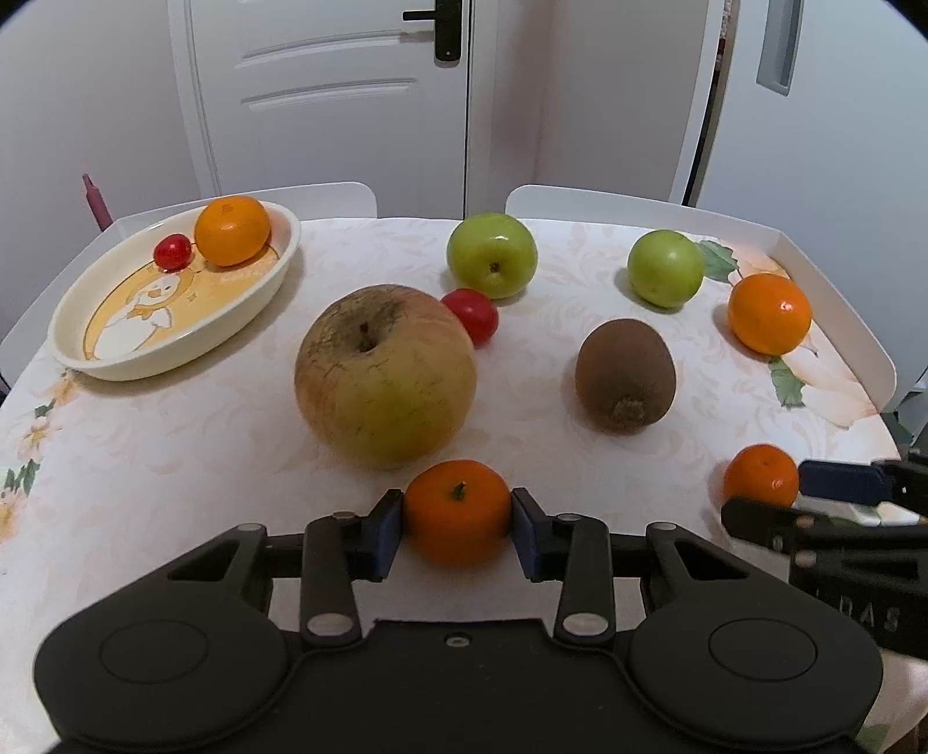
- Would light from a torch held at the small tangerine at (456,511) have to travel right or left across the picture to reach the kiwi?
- right
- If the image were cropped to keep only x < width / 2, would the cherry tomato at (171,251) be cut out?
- no
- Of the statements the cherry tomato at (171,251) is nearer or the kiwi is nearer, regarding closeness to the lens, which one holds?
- the kiwi is nearer
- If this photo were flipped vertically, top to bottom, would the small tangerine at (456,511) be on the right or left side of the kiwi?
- left
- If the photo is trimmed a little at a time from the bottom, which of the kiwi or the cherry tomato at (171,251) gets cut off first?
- the kiwi
